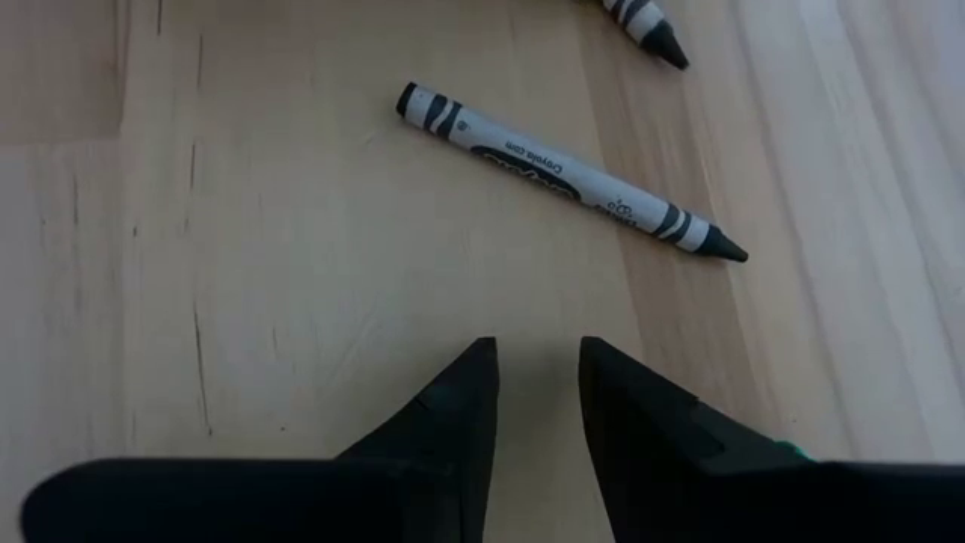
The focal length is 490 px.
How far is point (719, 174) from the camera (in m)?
0.125
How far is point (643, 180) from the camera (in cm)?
12.1
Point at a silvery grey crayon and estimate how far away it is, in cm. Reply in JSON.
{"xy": [438, 113], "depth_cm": 11.0}
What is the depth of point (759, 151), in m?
0.129
